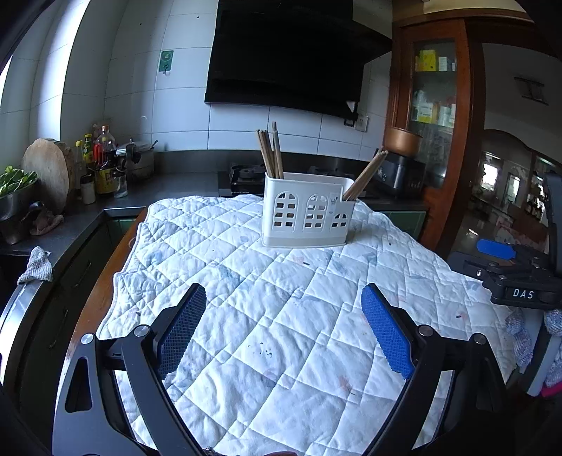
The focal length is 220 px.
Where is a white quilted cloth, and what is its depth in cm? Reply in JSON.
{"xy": [283, 364], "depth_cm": 21.2}
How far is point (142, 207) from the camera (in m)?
0.619
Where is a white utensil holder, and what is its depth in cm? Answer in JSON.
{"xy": [305, 211], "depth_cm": 42.4}
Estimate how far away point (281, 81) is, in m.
0.955
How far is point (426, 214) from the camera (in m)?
1.090
